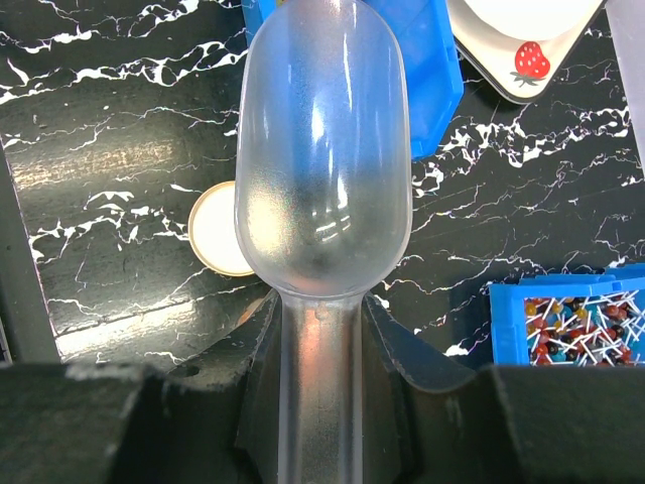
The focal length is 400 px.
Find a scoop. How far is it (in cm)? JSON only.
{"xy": [324, 184], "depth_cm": 12.3}
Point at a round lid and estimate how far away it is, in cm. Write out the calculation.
Position in the image: (212, 222)
Edges: (207, 191), (225, 274)
Size in the image = sqrt((225 - 207)**2 + (274 - 191)**2) = 85 px
Real size ~ 7.7 cm
Depth = focal length * real size / size in the image = 400 * 7.7 / 85 = 36.2 cm
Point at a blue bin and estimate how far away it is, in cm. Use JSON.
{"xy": [419, 22], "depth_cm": 33.0}
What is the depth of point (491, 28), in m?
0.442
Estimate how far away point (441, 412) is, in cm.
4.3
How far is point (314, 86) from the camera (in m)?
0.125
